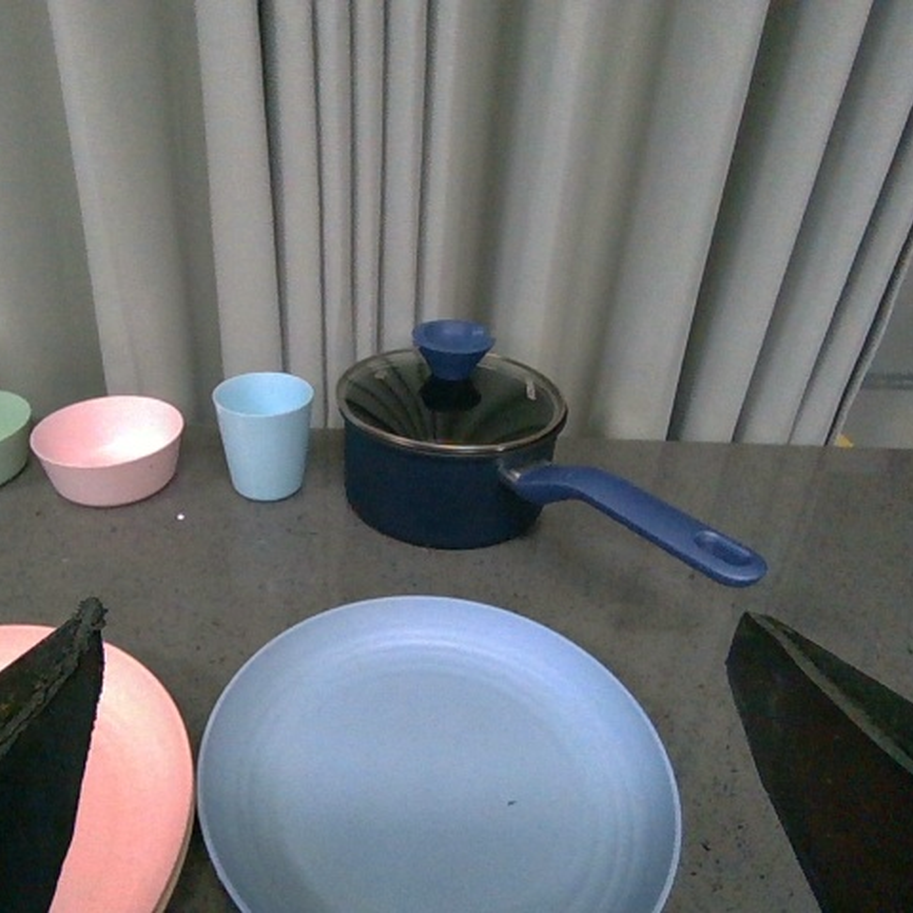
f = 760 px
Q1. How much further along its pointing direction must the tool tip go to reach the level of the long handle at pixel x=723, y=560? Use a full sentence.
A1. Only counting the approach direction, the long handle at pixel x=723, y=560 is forward of the fingertip plane by 0.227 m.

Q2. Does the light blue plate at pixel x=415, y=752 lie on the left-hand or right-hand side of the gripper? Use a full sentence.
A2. Relative to my fingers, the light blue plate at pixel x=415, y=752 is on my right.

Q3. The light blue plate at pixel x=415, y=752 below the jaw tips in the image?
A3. Yes.

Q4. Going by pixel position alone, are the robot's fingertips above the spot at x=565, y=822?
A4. Yes.

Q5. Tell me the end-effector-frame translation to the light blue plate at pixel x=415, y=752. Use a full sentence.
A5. Measured from the fingertips in gripper coordinates, the light blue plate at pixel x=415, y=752 lies 0.027 m right, 0.251 m down and 0.186 m forward.

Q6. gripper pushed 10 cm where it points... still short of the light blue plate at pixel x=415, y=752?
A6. Yes

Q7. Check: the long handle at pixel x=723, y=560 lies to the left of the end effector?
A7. No

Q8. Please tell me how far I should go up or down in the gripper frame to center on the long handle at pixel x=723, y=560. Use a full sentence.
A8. The up/down move of the end effector in its own frame that lines it up with the long handle at pixel x=723, y=560 is 0.159 m down.

